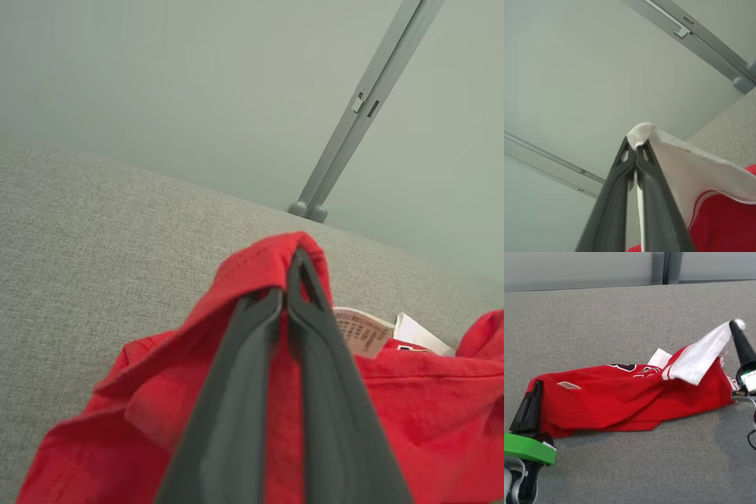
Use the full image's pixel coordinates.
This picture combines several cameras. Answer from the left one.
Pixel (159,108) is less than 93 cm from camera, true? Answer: Yes
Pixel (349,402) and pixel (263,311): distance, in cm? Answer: Estimated: 3.0 cm.
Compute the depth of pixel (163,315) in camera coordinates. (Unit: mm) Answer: It's about 216 mm away.
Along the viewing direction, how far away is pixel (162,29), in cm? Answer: 46.6 cm or so.
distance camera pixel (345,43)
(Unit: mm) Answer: Maybe 531 mm.
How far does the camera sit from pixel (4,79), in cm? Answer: I'd estimate 46.3 cm.
